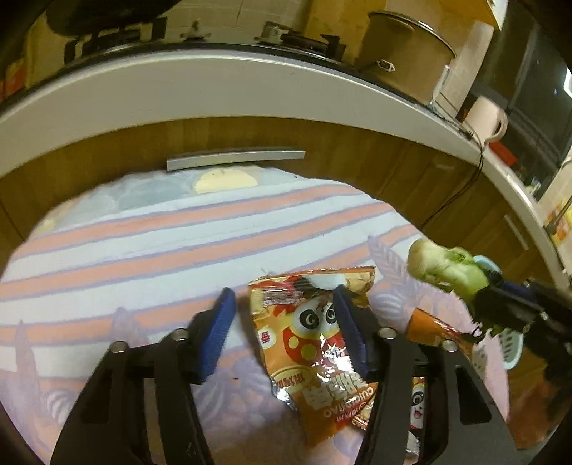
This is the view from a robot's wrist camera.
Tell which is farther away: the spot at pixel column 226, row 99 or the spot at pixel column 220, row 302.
the spot at pixel column 226, row 99
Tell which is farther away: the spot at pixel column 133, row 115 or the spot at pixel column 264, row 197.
the spot at pixel column 264, row 197
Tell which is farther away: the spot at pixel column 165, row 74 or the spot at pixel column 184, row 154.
the spot at pixel column 184, row 154
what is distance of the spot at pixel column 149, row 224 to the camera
approx. 0.133 m
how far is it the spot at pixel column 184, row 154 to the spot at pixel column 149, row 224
approx. 0.076 m
